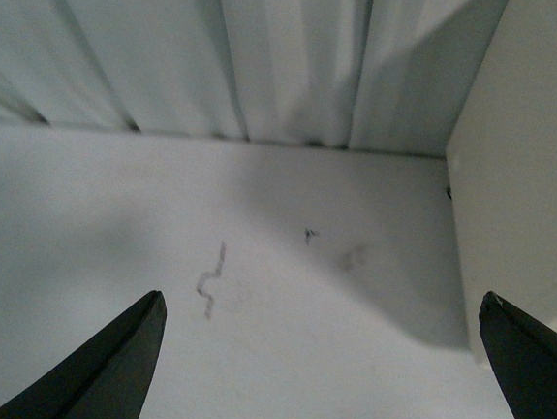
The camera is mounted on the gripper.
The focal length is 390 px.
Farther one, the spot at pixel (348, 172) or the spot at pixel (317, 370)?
That's the spot at pixel (348, 172).
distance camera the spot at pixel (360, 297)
Around 321 mm.
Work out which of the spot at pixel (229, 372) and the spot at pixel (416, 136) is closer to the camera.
The spot at pixel (229, 372), by the look of it.
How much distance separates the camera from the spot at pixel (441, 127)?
I'd say 359 mm.
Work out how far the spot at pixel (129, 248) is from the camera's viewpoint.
Roughly 366 mm from the viewpoint.
